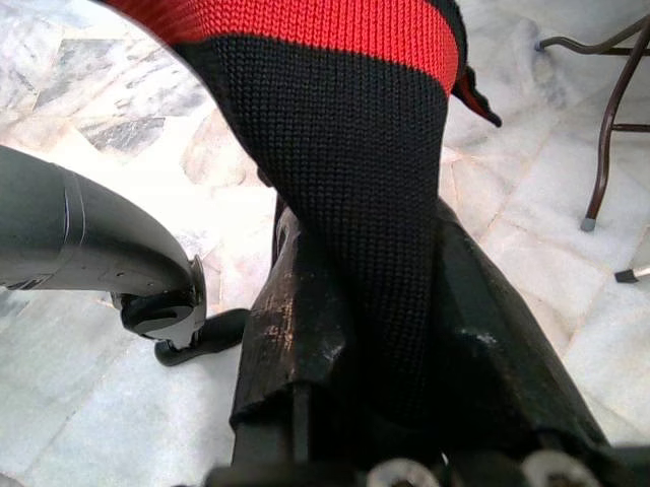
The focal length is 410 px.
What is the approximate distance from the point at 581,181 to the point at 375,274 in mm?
993

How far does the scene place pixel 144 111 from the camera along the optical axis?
1029 millimetres

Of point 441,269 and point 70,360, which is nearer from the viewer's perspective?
point 441,269

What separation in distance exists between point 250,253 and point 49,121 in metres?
0.658

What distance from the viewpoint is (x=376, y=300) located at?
0.059 metres

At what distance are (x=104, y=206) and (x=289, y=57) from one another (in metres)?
0.311

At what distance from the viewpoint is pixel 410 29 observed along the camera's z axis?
0.213ft

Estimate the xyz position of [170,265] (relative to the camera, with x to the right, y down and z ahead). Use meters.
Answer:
(-0.150, 0.026, 0.399)

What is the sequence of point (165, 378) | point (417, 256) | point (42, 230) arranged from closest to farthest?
point (417, 256)
point (42, 230)
point (165, 378)

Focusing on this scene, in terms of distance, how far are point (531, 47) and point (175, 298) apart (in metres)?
1.127

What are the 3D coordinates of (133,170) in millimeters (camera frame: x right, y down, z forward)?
(-433, -154, 930)

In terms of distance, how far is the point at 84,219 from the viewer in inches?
11.72

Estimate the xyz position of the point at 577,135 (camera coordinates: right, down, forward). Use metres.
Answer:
(0.576, -0.236, 0.934)

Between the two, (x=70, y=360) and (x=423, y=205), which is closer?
(x=423, y=205)

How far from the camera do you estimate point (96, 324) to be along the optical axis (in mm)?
782

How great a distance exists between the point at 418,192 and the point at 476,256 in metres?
0.014

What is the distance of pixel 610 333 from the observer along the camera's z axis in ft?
2.453

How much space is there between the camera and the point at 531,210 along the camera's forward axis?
33.57 inches

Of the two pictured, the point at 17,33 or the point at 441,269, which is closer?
the point at 441,269

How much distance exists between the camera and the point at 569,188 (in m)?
0.872

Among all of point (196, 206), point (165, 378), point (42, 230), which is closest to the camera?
point (42, 230)

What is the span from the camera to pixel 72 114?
1.029 m

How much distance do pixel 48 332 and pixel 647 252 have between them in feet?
3.857
